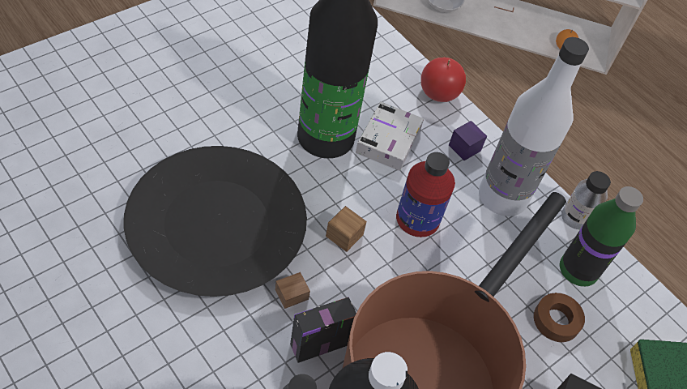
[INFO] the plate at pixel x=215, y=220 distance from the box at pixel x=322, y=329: 249mm
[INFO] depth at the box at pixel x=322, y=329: 905mm
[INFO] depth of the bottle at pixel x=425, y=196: 1016mm
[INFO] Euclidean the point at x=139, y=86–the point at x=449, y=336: 600mm
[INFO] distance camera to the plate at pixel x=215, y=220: 1063mm
